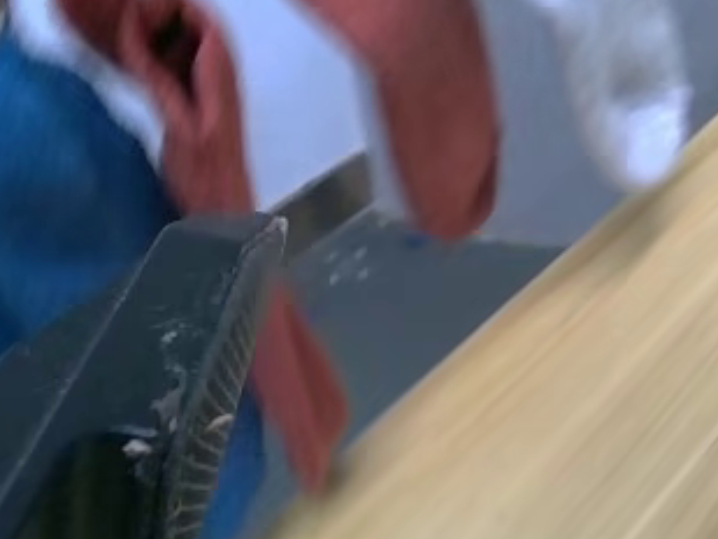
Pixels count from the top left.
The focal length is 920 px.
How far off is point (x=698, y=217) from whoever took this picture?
about 38.2 cm

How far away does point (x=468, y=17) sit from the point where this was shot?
about 28.1 cm

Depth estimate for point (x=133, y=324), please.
about 7.3 cm

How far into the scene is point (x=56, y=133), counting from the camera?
about 18.8 cm

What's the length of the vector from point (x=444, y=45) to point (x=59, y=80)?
about 12.4 cm

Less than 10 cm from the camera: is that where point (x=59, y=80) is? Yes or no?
no

